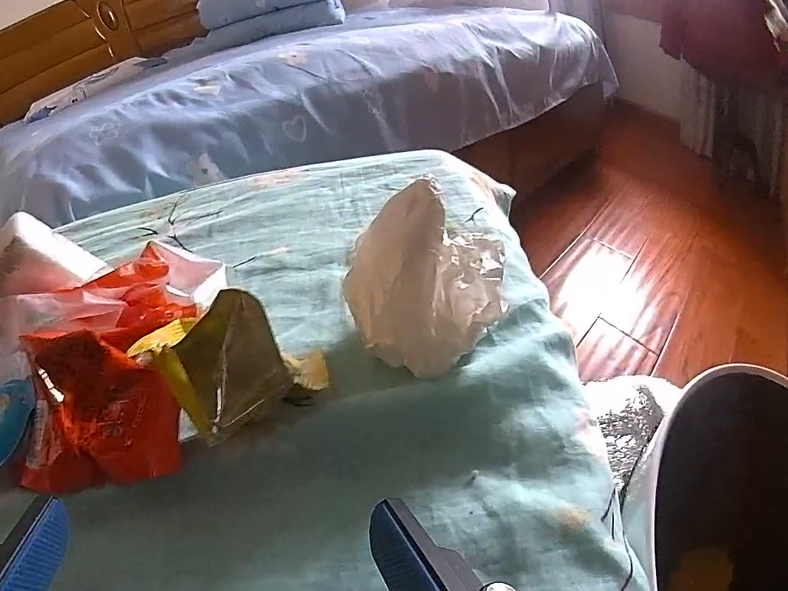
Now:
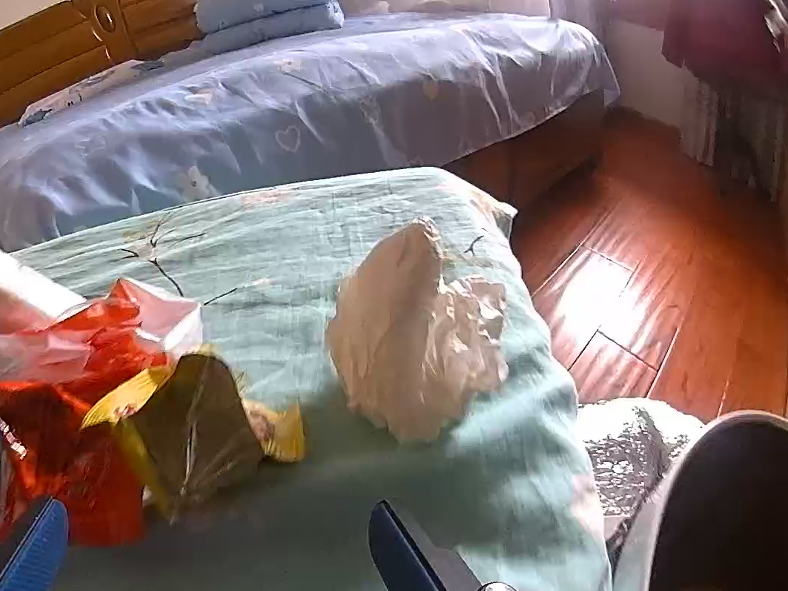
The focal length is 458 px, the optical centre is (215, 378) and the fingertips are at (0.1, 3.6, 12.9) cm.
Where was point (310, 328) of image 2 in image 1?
[327, 288]
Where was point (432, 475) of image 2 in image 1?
[445, 404]
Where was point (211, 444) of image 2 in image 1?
[240, 386]
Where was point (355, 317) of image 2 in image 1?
[369, 265]
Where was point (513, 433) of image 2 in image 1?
[517, 367]
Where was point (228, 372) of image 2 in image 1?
[260, 307]
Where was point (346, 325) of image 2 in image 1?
[360, 275]
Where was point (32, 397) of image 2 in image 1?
[70, 344]
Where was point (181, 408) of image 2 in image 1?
[212, 351]
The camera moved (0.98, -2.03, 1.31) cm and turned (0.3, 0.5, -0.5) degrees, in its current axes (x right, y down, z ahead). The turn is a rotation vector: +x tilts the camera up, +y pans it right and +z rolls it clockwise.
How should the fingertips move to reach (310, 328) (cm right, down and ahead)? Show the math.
Same point in image 1: (327, 288)
Lens distortion: too large to triangulate
Estimated depth ≈ 20.9 cm
Right of the camera ≈ 4.5 cm
Down from the camera ≈ -2.3 cm
From the fingertips = (right, down, depth) - fingertips = (4.5, -2.3, 20.9) - (0.1, 3.6, 12.9) = (4.4, -5.9, 8.0) cm
Between the fingers? no
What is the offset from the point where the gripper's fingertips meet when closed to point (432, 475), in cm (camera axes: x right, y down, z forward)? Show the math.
Same point in image 1: (445, 404)
Lens distortion: too large to triangulate
Estimated depth ≈ 13.2 cm
Right of the camera ≈ 6.9 cm
Down from the camera ≈ 3.1 cm
From the fingertips = (right, down, depth) - fingertips = (6.9, 3.1, 13.2) - (0.1, 3.6, 12.9) = (6.8, -0.5, 0.3) cm
Between the fingers? no
